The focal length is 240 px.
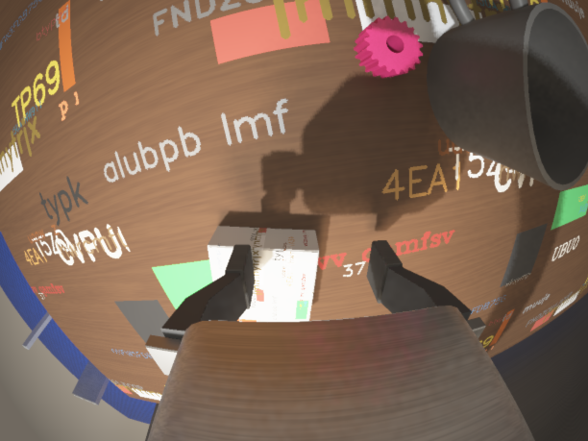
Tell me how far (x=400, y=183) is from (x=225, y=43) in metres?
0.134

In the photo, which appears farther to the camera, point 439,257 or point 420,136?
point 439,257

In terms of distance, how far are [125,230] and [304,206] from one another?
135 millimetres

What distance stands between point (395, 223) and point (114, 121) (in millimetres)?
201

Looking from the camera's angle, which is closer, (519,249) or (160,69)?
(160,69)

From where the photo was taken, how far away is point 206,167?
5.43 inches

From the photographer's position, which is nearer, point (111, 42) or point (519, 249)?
point (111, 42)

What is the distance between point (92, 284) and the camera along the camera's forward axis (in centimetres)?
18.1

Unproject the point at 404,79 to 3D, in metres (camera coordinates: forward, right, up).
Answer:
(0.116, 0.064, 0.082)

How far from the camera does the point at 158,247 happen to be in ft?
0.531

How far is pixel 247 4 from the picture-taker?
0.096 meters

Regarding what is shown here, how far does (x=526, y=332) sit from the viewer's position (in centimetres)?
25.8

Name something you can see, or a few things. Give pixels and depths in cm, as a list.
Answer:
- box (273, 269): 13.9 cm
- mug (497, 89): 6.4 cm
- gear (395, 42): 9.6 cm

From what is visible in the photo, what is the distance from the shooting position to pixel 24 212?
0.474 feet

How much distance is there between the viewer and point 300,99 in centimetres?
12.3

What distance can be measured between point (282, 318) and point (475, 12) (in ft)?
0.837

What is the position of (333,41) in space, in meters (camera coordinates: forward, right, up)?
(0.108, 0.022, 0.098)

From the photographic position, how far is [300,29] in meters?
0.104
